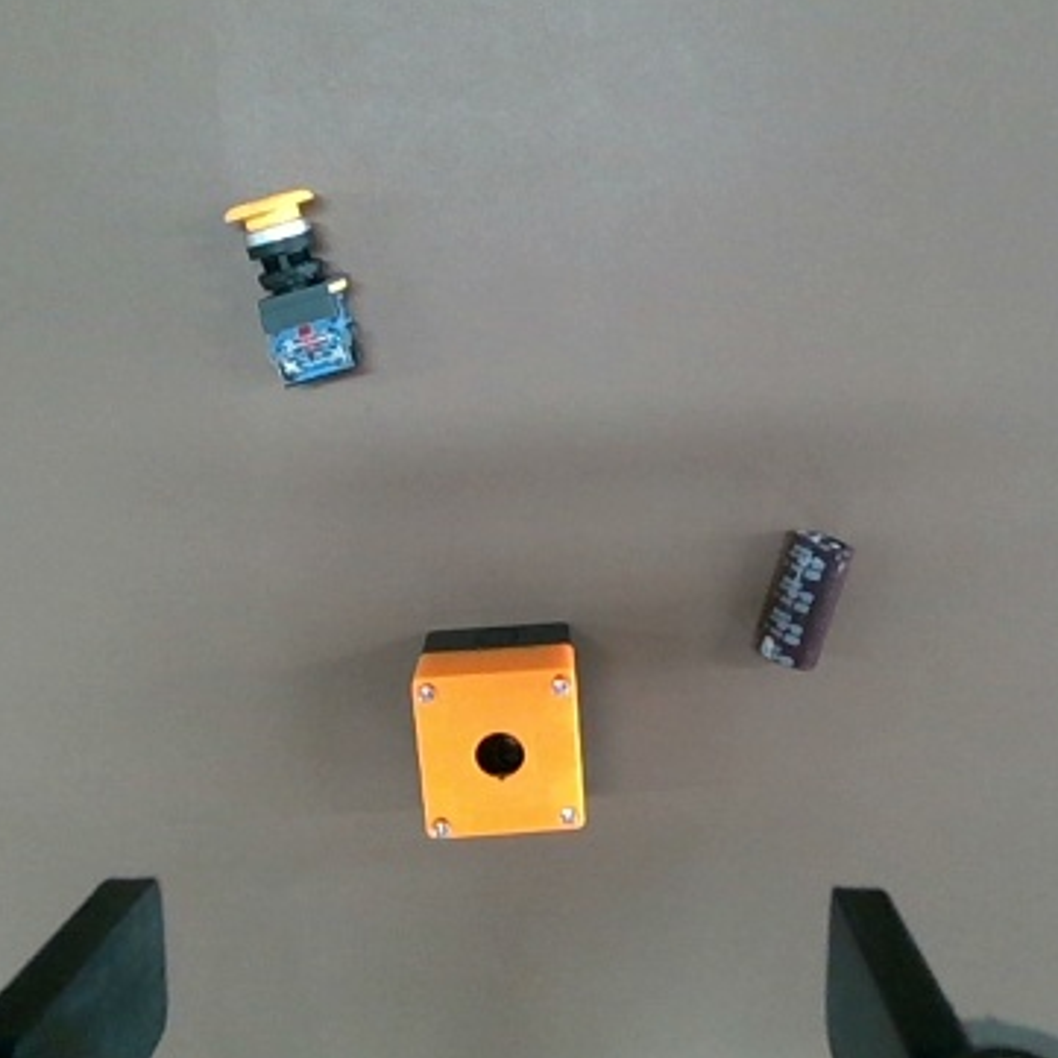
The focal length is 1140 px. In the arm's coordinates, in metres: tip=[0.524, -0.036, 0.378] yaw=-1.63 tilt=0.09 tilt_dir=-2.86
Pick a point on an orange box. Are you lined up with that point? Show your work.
Orange box: pixel (493, 690)
Going straight down, the gripper lands at: (526, 471)
Offset right in the image ≈ -0.016 m
Offset up in the image ≈ -0.087 m
Image right, in the arm's axes = (cos(yaw), sin(yaw)) = (cos(-1.63), sin(-1.63)) = (-0.059, -0.998)
Image up, in the arm's axes = (-sin(yaw), cos(yaw)) = (0.998, -0.059)
Move = offset right * image right + offset up * image up = -0.016 * (-0.059, -0.998) + (-0.087) * (0.998, -0.059) = (-0.086, 0.021) m
Goal = tip + move = (0.524, -0.036) + (-0.086, 0.021) = (0.438, -0.015) m
Length of the move = sqrt((-0.086)^2 + 0.021^2) = 0.089 m
Lined up (within 0.02 m)? 0.089 >= 0.02, so no
